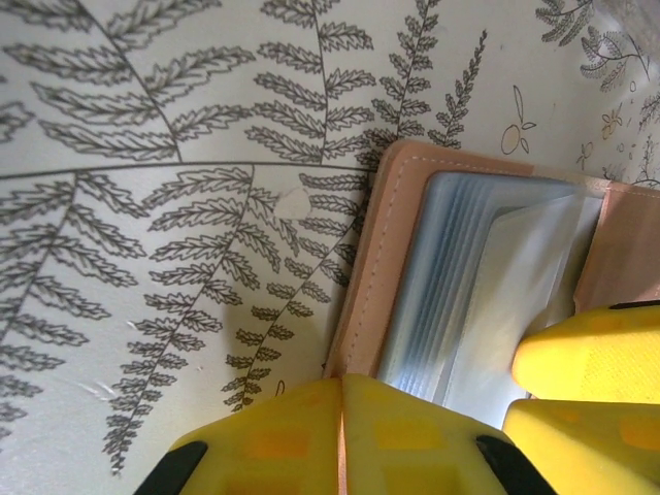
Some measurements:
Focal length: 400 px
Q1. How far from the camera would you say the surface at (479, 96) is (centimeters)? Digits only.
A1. 9.3

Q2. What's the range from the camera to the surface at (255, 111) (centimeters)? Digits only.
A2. 6.1

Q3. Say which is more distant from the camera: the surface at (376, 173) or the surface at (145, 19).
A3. surface at (376, 173)

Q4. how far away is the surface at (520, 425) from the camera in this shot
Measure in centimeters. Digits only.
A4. 9.4

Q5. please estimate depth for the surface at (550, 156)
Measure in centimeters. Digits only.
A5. 12.3

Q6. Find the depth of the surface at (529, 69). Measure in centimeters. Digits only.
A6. 10.1

